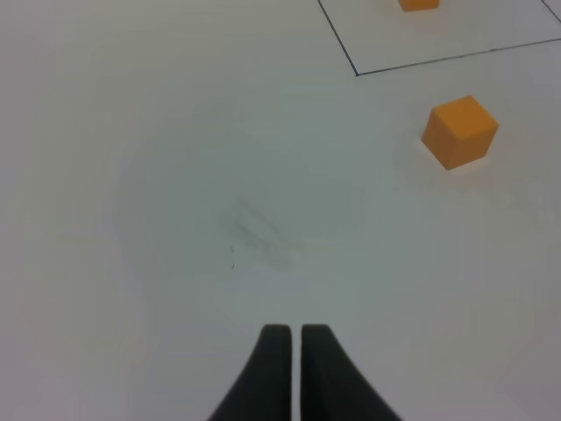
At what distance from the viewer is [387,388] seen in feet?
1.050

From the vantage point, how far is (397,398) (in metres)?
0.317

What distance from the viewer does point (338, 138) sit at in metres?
0.438

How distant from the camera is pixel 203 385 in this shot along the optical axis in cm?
32.2

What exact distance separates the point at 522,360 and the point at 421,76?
0.261m

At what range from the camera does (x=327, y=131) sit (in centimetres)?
44.3

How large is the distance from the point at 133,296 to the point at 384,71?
11.59 inches

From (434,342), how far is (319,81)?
251 mm

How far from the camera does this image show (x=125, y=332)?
13.50 inches

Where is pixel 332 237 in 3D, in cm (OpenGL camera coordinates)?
(3.8, -2.1, -38.3)

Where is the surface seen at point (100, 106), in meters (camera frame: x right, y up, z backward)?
(-0.155, 0.087, -0.465)

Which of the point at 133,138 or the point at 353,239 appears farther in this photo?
the point at 133,138

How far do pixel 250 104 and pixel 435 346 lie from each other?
0.819 feet

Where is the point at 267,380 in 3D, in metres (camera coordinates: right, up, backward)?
(-0.002, -0.028, -0.087)

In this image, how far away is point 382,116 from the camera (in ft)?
1.482

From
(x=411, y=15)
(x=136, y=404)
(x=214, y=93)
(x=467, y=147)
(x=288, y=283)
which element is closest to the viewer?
(x=136, y=404)

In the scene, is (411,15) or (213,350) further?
(411,15)

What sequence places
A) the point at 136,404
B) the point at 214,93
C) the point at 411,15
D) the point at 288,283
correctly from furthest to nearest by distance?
the point at 411,15
the point at 214,93
the point at 288,283
the point at 136,404

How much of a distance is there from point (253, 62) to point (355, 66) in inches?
3.69

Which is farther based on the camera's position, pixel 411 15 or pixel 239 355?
pixel 411 15

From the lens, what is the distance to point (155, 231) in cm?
38.9

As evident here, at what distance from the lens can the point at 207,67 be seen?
1.615 ft

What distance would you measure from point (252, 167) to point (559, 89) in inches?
11.09
